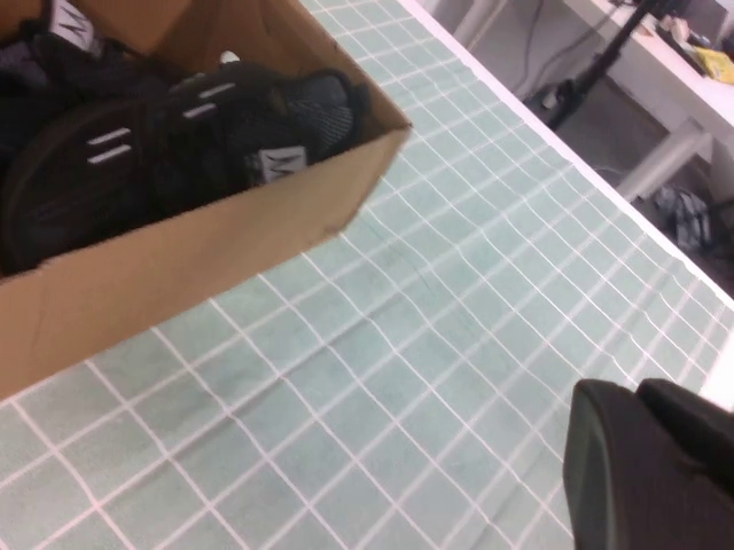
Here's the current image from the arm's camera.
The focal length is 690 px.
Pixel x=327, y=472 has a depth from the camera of 0.436 meters.
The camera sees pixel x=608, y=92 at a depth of 2.457 meters.
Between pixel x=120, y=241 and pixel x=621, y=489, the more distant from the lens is pixel x=120, y=241.
